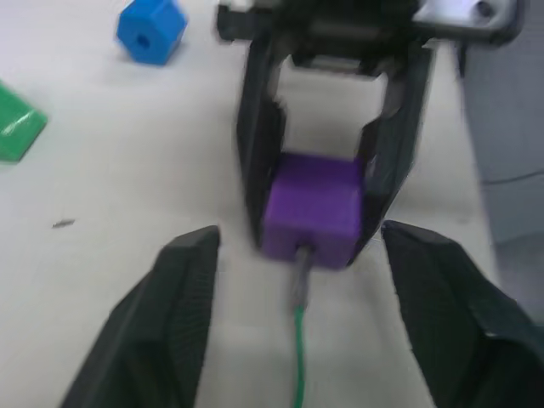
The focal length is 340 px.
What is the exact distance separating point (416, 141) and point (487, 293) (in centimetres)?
5.6

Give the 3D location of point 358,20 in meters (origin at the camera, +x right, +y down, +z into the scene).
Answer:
(0.026, -0.054, 0.099)

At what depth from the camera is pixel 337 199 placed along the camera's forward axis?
4.30 inches

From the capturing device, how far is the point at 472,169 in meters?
0.152

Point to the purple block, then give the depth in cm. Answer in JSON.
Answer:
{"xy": [312, 208], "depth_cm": 10.8}

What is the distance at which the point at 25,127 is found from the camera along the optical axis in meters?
0.154

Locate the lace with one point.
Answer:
(298, 358)

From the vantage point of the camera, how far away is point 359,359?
0.101 m

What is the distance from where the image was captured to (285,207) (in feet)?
0.354

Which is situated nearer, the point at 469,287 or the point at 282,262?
the point at 469,287

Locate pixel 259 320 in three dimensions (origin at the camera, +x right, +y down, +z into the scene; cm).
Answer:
(-0.4, 3.9, 10.9)

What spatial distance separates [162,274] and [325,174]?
6.8 cm

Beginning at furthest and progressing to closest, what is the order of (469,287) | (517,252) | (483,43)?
(517,252), (483,43), (469,287)

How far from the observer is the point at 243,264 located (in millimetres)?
121

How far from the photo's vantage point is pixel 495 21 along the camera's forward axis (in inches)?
3.71

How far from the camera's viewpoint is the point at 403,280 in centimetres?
8.4

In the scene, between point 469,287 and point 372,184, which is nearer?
point 469,287

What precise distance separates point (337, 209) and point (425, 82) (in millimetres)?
48
